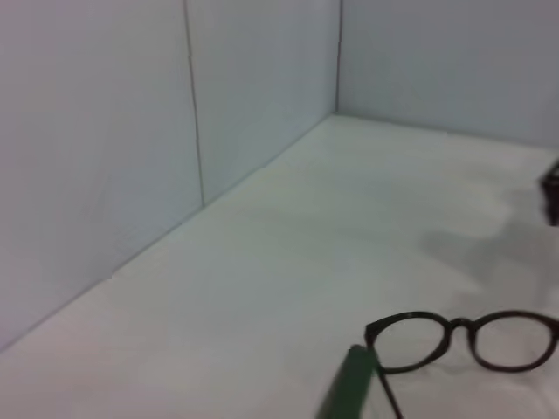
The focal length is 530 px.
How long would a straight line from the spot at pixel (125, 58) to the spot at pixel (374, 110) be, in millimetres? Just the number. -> 532
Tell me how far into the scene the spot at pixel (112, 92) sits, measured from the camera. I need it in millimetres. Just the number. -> 438
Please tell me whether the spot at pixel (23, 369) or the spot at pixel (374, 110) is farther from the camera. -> spot at pixel (374, 110)
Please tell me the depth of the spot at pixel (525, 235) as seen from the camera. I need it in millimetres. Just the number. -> 572
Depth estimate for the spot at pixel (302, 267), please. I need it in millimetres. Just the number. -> 516
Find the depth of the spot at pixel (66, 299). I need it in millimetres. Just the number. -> 458
